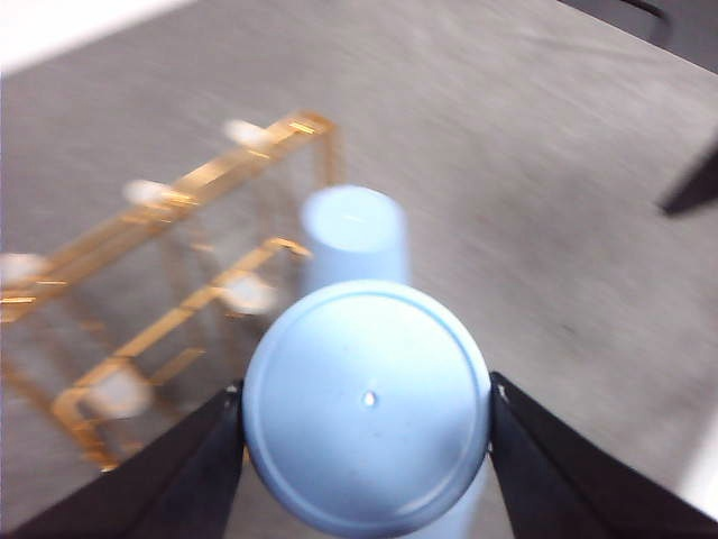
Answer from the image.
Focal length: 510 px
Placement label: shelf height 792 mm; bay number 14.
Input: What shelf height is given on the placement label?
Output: 792 mm
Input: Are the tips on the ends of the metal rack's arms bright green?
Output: No, they are white.
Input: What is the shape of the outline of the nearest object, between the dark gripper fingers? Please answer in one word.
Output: Round
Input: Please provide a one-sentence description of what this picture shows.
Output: A light blue, cup-like object is between dark gripper fingers in the foreground, with another light blue object and a gold-coloured wire rack with white tips on a grey surface behind it.
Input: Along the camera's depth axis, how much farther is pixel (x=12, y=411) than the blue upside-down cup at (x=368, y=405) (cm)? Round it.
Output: around 26 centimetres
